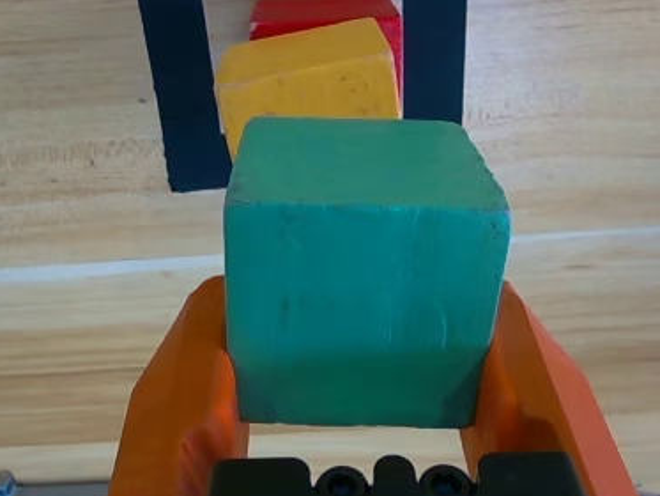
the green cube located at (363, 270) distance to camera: 10 cm
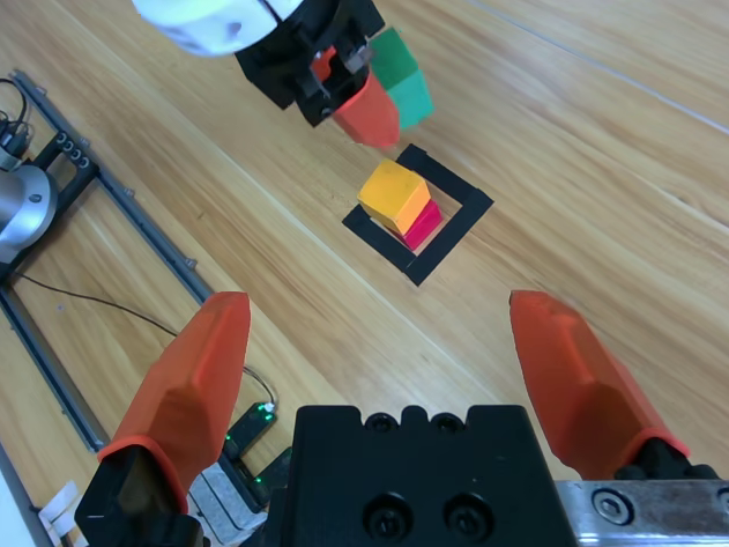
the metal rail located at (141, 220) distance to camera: 51 cm
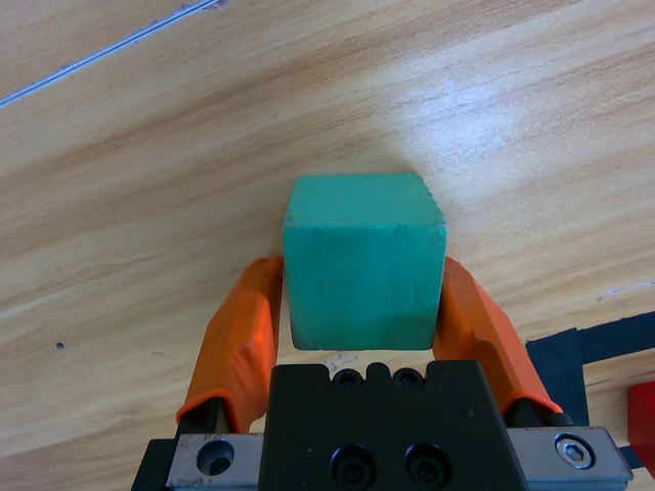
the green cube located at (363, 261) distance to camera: 10 cm
